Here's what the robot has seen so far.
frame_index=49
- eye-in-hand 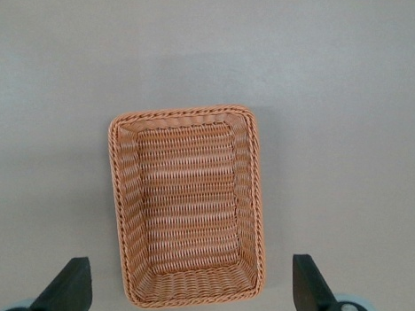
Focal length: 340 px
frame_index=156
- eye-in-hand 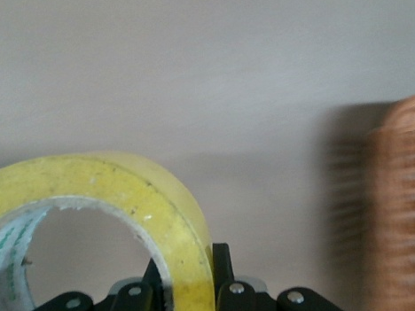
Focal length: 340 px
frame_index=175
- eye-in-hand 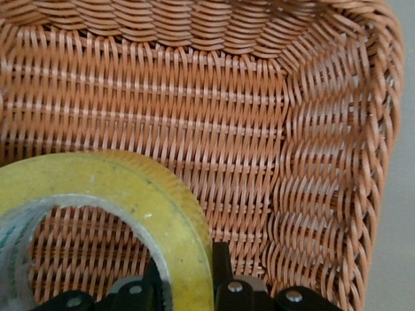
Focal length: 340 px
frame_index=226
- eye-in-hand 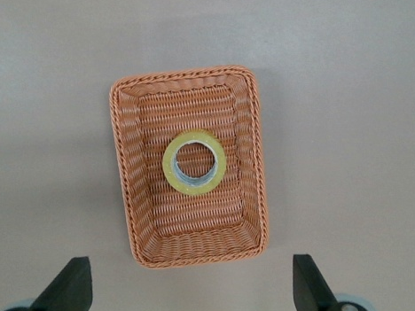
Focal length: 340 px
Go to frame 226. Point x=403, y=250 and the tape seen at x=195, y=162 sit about 45.3 cm from each other.
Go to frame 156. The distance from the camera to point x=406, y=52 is 31.1 cm.
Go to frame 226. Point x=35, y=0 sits 58.3 cm from the camera.
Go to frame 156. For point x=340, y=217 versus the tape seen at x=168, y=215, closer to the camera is the tape seen at x=168, y=215.
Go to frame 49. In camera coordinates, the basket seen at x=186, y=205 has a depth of 64.4 cm.
